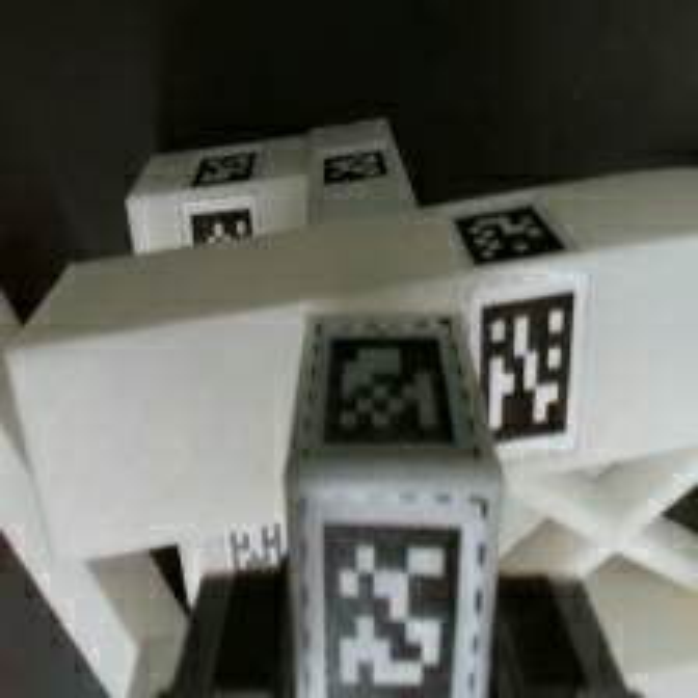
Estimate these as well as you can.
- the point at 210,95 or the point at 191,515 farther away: the point at 210,95
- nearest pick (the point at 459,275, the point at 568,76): the point at 459,275
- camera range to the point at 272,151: 6.9 in
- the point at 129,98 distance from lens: 7.3 in
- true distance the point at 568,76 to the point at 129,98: 6.6 in
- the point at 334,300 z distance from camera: 3.9 in
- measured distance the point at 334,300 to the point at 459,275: 1.0 in
